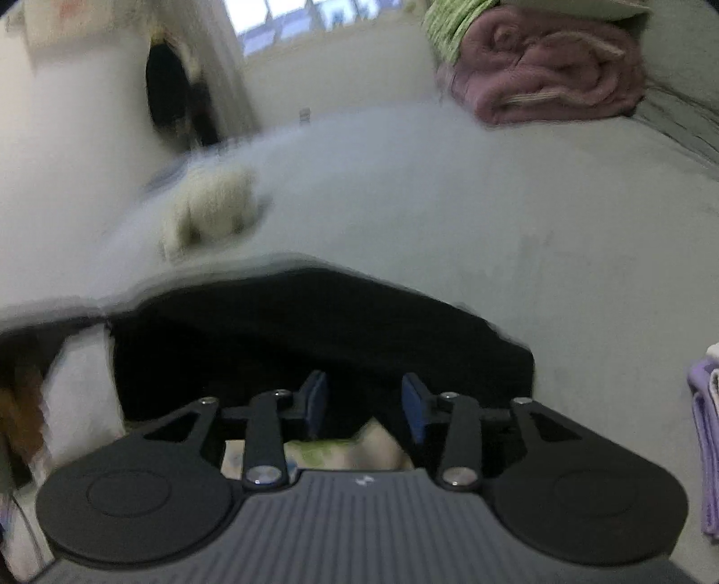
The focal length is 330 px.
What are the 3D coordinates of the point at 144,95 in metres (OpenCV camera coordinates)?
(-1.695, -1.582, 1.791)

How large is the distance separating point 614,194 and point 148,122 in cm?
280.8

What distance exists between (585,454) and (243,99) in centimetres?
279.6

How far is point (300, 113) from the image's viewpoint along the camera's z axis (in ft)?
7.33

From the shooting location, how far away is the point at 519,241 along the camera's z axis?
33.7cm

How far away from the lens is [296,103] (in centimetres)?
218.0

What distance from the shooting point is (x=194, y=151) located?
7.469 ft

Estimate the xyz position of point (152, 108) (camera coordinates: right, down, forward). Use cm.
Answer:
(-159.6, -144.8, 183.3)

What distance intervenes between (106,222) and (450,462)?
7.798 feet

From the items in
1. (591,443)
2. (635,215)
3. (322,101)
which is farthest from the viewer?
(322,101)

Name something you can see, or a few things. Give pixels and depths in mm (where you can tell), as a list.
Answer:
- grey bed [493,224]: 374 mm
- cream fluffy garment [210,207]: 519 mm
- black garment [314,331]
- folded pink blanket [548,73]: 563 mm

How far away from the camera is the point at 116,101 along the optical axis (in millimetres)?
1548

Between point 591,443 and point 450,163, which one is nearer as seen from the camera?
point 591,443

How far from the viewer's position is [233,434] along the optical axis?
0.09 meters

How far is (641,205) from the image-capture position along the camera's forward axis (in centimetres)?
31.7

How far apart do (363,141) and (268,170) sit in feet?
0.89

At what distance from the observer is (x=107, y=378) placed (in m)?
0.35

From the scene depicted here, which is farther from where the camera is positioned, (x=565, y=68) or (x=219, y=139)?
(x=219, y=139)
